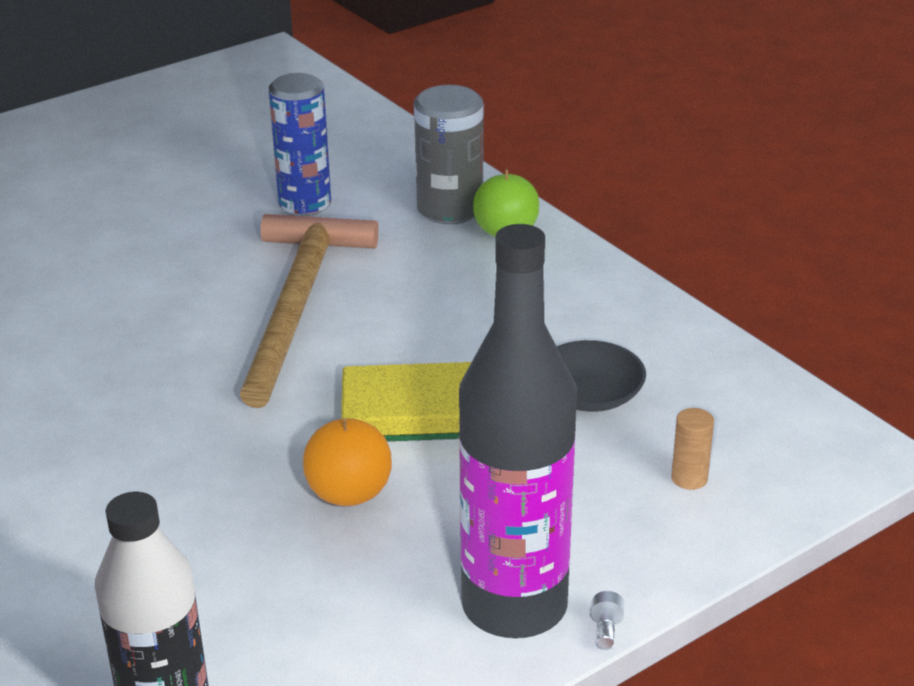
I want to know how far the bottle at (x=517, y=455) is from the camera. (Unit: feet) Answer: 3.2
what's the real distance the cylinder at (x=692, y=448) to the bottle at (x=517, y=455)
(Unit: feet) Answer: 0.8
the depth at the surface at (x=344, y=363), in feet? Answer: 4.4
